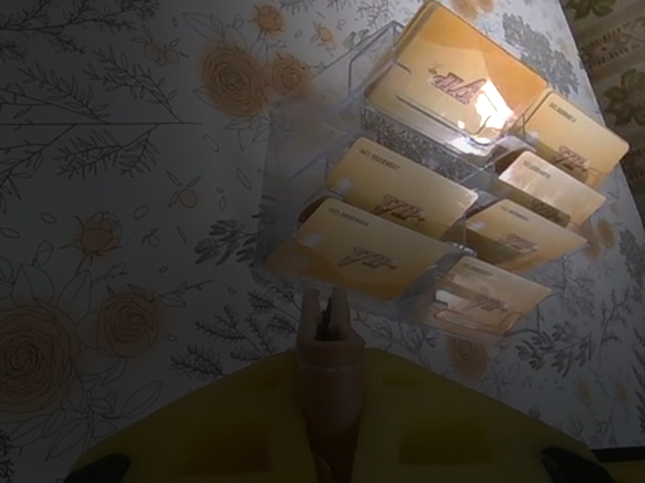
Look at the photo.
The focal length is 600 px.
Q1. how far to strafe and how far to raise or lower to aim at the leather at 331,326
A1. Lining the jaws up with the leather at 331,326 requires a translation of 0.001 m to the left and 0.015 m up.

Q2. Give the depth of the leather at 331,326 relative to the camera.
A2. The camera is separated from the leather at 331,326 by 0.084 m.

